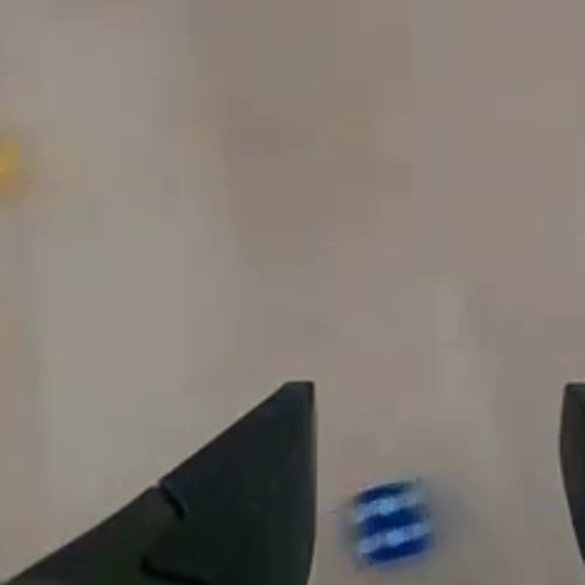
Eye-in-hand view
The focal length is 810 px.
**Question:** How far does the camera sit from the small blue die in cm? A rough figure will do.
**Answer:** 16

